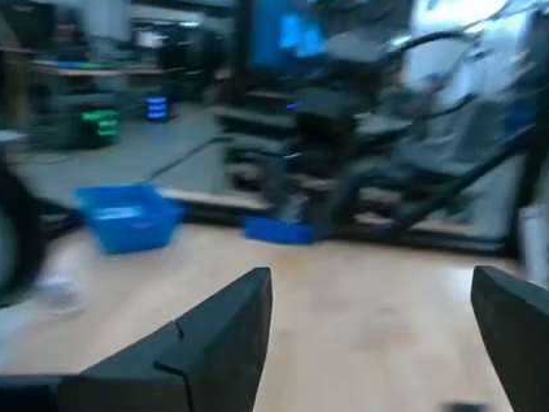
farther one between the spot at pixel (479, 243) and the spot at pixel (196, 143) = The spot at pixel (196, 143).
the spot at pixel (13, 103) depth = 4.15 metres.
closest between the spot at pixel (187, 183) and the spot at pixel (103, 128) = The spot at pixel (187, 183).
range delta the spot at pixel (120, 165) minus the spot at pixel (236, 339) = 4.13 metres.
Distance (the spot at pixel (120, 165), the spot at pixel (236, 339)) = 4.39 metres.
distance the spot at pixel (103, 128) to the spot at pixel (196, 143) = 0.97 metres.
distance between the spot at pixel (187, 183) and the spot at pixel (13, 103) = 1.82 metres.
